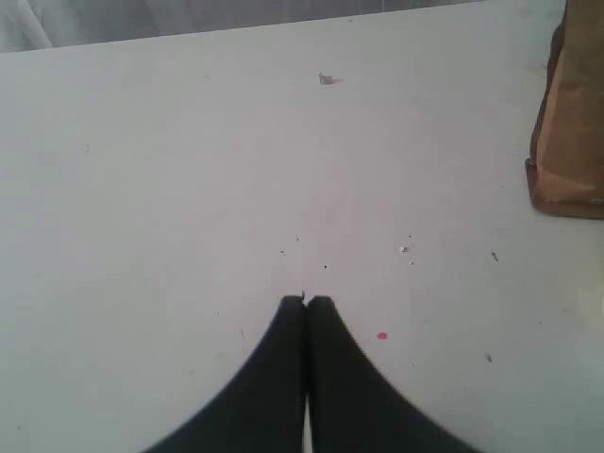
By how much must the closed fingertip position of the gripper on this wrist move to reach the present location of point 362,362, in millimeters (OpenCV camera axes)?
(10, -3, -35)

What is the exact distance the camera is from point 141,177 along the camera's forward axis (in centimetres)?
44.9

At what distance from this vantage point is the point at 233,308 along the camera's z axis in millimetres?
319

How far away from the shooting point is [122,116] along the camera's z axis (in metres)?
0.549

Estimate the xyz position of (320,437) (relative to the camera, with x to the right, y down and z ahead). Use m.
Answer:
(0.003, 0.033, 0.066)

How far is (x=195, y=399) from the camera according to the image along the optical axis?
10.74 inches

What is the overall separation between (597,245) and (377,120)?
232 mm

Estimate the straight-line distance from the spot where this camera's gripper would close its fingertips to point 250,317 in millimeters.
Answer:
200

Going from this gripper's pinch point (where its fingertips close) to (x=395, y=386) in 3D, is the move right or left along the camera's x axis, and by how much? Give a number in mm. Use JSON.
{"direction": "right", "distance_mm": 52}

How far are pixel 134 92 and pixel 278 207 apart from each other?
1.040ft

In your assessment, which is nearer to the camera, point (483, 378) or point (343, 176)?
point (483, 378)

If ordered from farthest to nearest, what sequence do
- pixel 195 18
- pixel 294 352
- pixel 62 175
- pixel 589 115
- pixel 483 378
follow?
pixel 195 18 → pixel 62 175 → pixel 589 115 → pixel 483 378 → pixel 294 352

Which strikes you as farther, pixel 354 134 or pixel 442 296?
pixel 354 134

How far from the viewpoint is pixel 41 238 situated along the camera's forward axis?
399 millimetres

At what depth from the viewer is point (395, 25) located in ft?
2.189

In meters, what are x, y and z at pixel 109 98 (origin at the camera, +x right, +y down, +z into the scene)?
(-0.241, -0.134, 0.589)

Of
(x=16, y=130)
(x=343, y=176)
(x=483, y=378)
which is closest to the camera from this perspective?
(x=483, y=378)

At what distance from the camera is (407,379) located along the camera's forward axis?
267 millimetres

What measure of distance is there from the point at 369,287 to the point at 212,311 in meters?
0.109

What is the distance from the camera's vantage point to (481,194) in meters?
0.376

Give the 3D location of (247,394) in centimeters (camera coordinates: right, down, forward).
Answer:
(-0.8, 3.0, 7.4)

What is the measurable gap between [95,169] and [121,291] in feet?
0.581

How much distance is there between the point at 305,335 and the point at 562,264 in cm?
28.3

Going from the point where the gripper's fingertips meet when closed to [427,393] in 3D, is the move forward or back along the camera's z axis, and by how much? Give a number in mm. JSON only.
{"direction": "forward", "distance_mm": 141}

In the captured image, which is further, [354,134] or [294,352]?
[354,134]

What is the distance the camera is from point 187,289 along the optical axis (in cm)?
33.7

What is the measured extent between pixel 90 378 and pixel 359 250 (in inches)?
7.74
